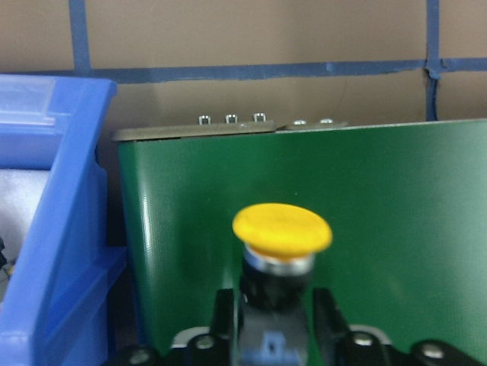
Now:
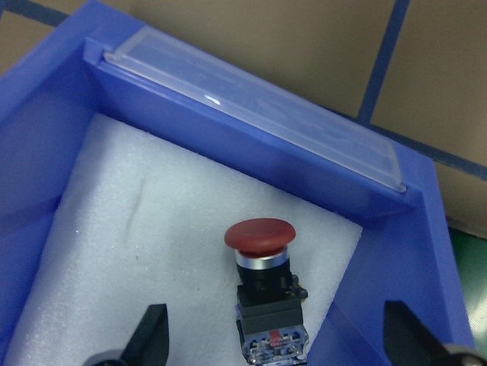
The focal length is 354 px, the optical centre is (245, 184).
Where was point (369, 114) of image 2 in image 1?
[86, 60]
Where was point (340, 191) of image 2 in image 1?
[14, 147]
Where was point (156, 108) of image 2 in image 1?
out of view
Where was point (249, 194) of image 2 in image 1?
out of view
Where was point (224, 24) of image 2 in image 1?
out of view
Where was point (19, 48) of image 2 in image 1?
out of view
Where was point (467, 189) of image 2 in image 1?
[229, 96]
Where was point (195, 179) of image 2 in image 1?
out of view
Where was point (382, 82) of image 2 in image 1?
[84, 23]
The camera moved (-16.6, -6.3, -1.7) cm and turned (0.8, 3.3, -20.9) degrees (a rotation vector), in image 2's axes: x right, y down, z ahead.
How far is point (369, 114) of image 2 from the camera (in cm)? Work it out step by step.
Same point in image 1: (86, 60)
Lens distortion: small
With the camera's turn undone = (86, 60) rotated by (-0.8, -3.3, 20.9) degrees = (118, 10)
Shift in x = 118 - 369 = -251 px
Pixels from centre = 118 - 245 = -127 px
Depth = (focal length * move right - pixels from centre * move ahead) / shift = (354 * (-16.6) - (-127) * (-1.7)) / (-251) = (-5876.4 - 215.9) / (-251) = -6092.3 / (-251) = 24.3 cm
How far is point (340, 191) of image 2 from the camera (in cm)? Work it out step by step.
Same point in image 1: (14, 147)
Lens distortion: small
With the camera's turn undone = (14, 147) rotated by (-0.8, -3.3, 20.9) degrees = (14, 64)
Shift in x = 14 - 340 = -326 px
Pixels from centre = 14 - 245 = -231 px
Depth = (focal length * move right - pixels from centre * move ahead) / shift = (354 * (-16.6) - (-231) * (-1.7)) / (-326) = (-5876.4 - 392.7) / (-326) = -6269.1 / (-326) = 19.2 cm
